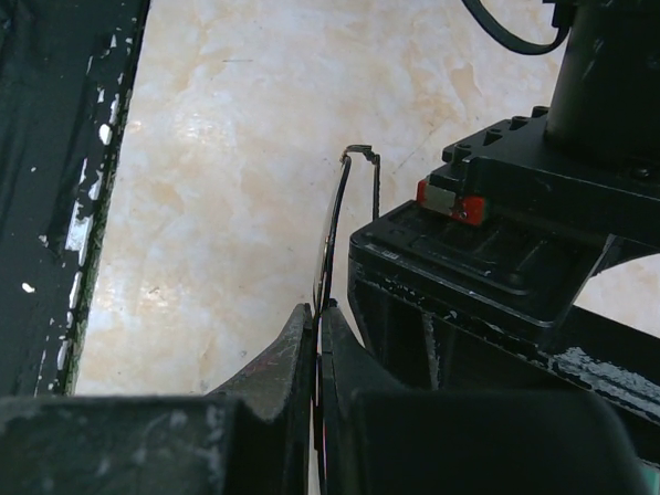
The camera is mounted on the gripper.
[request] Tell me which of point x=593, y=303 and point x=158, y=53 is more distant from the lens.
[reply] point x=593, y=303
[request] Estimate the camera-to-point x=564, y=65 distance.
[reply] 0.107 m
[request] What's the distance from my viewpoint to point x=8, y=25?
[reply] 0.241 m
